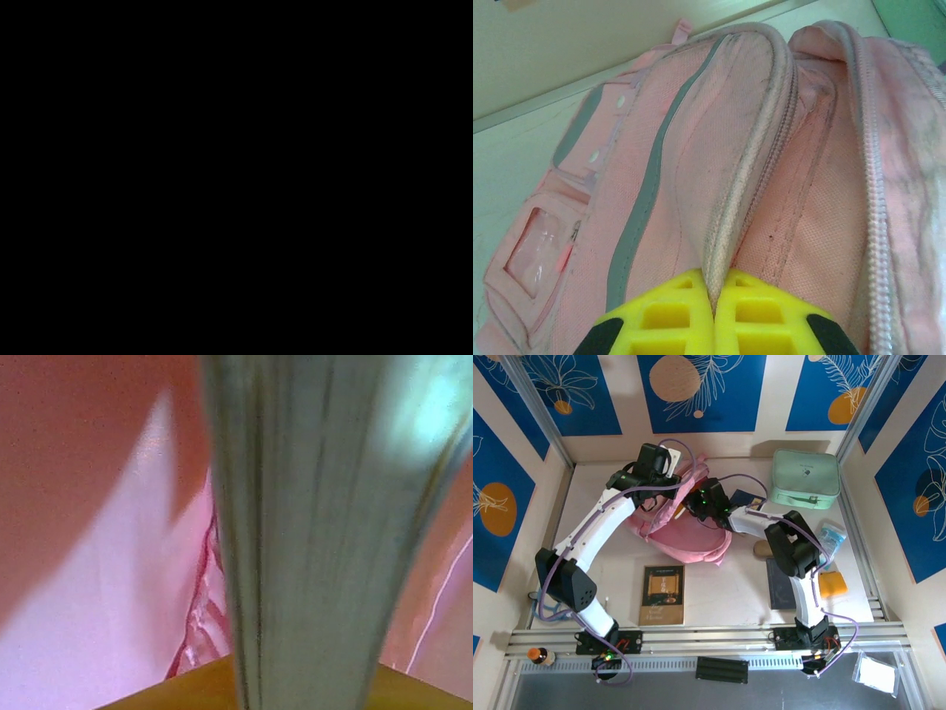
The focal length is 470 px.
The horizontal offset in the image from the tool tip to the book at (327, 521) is 0.3 cm to the right.
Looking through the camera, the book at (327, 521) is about 5.2 cm away.
